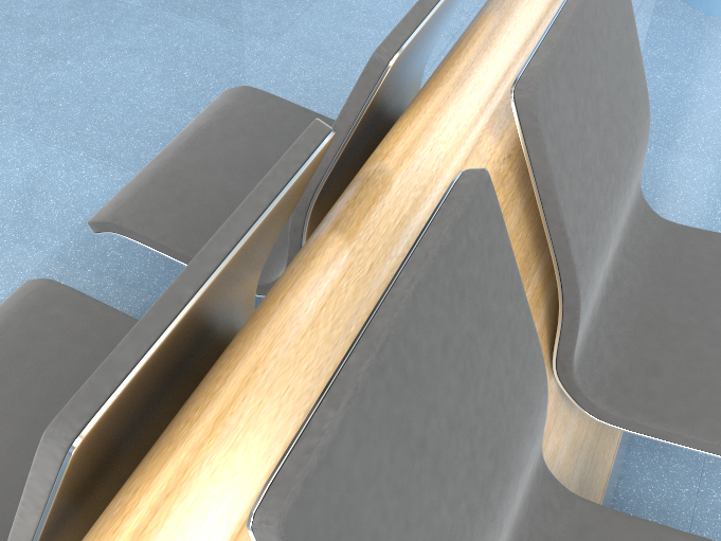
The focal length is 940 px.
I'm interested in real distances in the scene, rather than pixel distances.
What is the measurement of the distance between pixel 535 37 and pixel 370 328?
762mm

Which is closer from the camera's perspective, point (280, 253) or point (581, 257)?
point (581, 257)

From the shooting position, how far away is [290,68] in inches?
110

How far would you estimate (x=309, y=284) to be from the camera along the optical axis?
1.04 metres

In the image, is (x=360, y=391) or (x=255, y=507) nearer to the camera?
(x=255, y=507)

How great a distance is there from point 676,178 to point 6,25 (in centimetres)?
206

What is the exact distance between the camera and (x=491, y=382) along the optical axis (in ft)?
3.40

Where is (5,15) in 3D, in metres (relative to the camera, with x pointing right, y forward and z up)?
(-1.13, 2.96, 0.81)

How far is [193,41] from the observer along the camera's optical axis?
2879mm

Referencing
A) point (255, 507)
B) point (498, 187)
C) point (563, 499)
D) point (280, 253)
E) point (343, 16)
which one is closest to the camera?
point (255, 507)

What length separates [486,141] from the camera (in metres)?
1.25

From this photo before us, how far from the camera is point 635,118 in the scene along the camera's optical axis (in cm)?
153

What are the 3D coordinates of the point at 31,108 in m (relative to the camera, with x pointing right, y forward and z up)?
(-0.92, 2.59, 0.45)

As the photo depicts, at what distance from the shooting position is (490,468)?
3.39 ft

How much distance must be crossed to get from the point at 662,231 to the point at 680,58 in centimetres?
139

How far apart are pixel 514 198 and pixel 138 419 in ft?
1.85

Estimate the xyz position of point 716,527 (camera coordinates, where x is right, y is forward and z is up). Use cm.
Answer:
(65, 173, -47)

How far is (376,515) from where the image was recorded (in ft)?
2.70

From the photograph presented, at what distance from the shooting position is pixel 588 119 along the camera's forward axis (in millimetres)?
1318

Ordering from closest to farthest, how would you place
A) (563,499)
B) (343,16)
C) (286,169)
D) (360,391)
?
(360,391) → (286,169) → (563,499) → (343,16)

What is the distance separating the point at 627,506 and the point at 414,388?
1034 mm

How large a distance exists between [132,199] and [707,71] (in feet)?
6.37

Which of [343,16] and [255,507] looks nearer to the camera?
[255,507]
